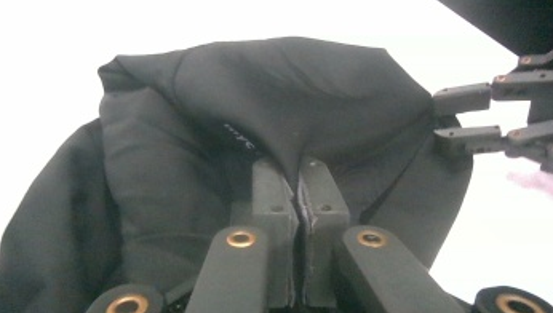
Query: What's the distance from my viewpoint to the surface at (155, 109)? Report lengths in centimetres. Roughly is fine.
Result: 14
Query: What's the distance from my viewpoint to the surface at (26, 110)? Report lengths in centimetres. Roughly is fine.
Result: 17
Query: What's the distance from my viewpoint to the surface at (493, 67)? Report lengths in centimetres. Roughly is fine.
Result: 40
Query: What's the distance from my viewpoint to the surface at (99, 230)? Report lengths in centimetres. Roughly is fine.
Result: 12
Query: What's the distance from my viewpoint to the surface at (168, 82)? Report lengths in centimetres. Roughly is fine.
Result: 14
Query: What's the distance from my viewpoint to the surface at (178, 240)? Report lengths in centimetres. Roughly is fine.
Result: 12
